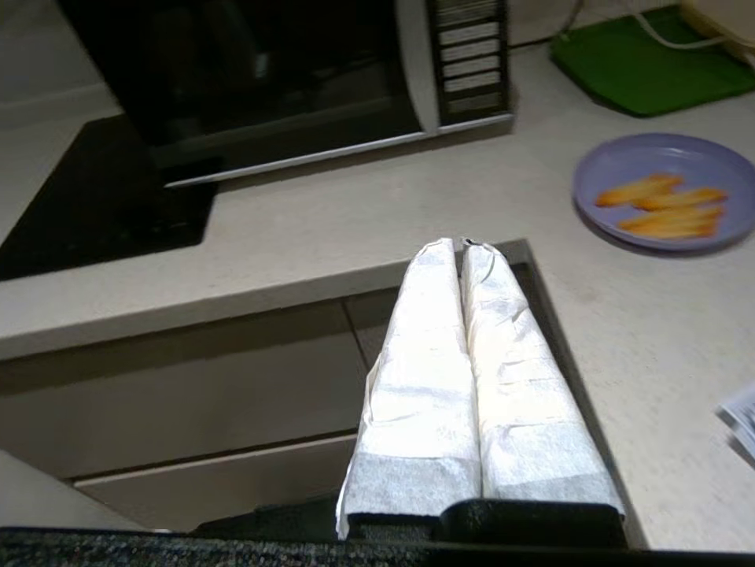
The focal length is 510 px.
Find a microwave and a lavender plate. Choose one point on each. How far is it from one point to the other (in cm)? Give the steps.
Microwave: at (261, 85), depth ≈ 60.9 cm
Lavender plate: at (628, 158), depth ≈ 63.2 cm
Offset in the image plane ≈ 46.2 cm
Depth offset = 63.2 - 60.9 = 2.3 cm
Total distance = sqrt(offset in the image plane^2 + depth offset^2) = sqrt(46.2^2 + 2.3^2) = 46.3 cm
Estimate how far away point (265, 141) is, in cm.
66.0
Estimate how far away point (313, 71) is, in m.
0.606
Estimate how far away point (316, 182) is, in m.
0.724
